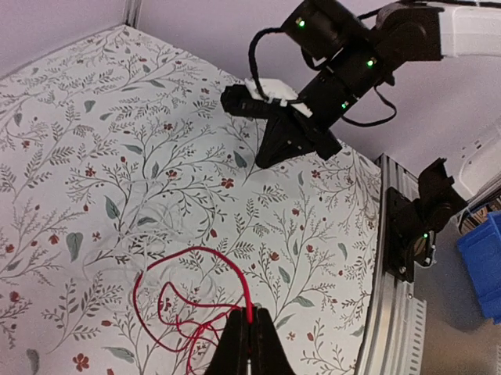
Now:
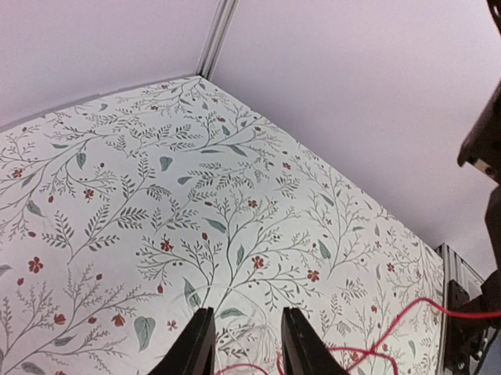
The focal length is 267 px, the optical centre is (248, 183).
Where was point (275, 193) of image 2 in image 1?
[192, 115]
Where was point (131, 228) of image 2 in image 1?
[61, 163]
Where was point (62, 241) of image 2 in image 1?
[7, 187]
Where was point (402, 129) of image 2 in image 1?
hidden
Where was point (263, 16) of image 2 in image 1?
out of view
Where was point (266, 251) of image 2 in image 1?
[180, 165]
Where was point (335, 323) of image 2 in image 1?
[251, 224]
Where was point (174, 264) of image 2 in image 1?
[96, 186]
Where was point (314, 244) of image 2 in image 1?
[229, 156]
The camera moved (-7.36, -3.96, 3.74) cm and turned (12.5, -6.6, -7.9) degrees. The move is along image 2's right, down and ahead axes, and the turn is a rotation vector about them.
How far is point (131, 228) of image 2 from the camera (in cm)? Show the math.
In image 1: (61, 163)
Lens distortion: too large to triangulate
Depth ≈ 26.9 cm
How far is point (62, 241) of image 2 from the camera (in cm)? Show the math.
In image 1: (7, 187)
Lens distortion: too large to triangulate
Depth ≈ 22.3 cm
